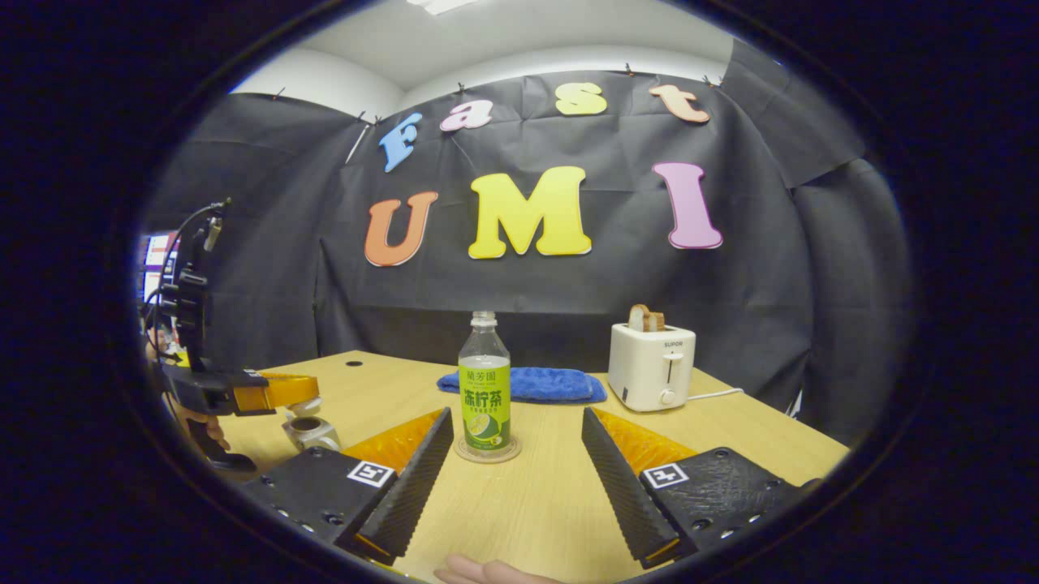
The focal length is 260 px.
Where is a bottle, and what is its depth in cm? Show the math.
Location: (485, 363)
Edge pixels: (459, 384), (509, 384)
Size in pixels = 509 - 459 = 50 px
Real size: about 5.5 cm
Depth = focal length * real size / size in pixels = 260 * 5.5 / 50 = 28.6 cm
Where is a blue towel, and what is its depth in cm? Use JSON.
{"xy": [542, 386], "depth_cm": 49.1}
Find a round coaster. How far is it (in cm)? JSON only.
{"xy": [510, 451], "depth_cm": 29.1}
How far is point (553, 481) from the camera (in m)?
0.225
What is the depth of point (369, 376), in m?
0.567
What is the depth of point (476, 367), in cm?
26.8
